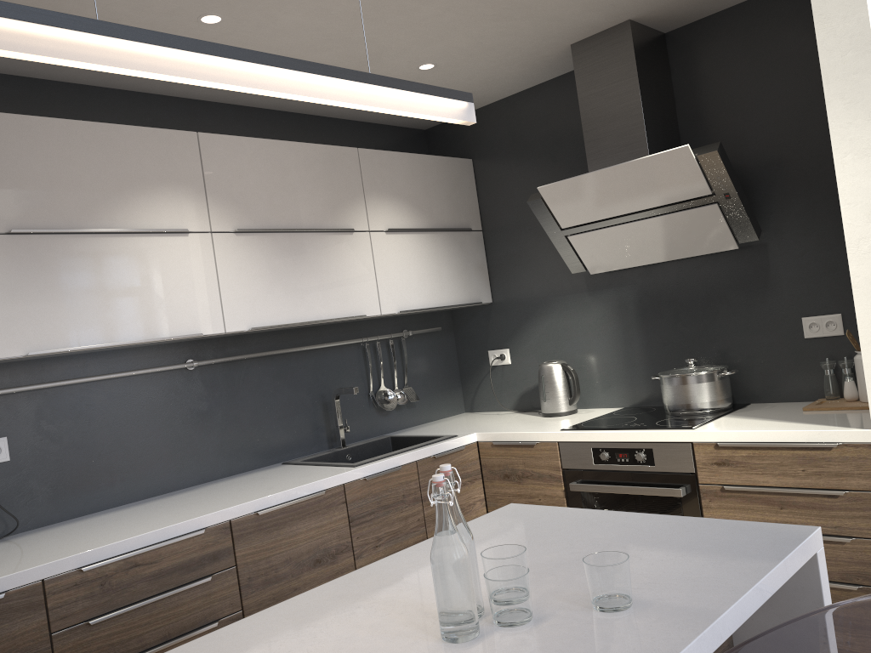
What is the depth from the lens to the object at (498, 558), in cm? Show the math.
Edges: (446, 464), (466, 641)
Physical size across the line of sight: about 29.9 cm
Apparent size = sqrt((466 - 446)^2 + (641 - 464)^2) = 178 px
Focal length: about 750 px
Depth = focal length * physical size / apparent size = 750 * 29.9 / 178 = 126.0 cm
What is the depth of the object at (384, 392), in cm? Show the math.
Edges: (379, 338), (389, 411)
Physical size across the line of sight: about 37.8 cm
Apparent size = sqrt((389 - 379)^2 + (411 - 338)^2) = 74 px
Depth = focal length * physical size / apparent size = 750 * 37.8 / 74 = 383.1 cm
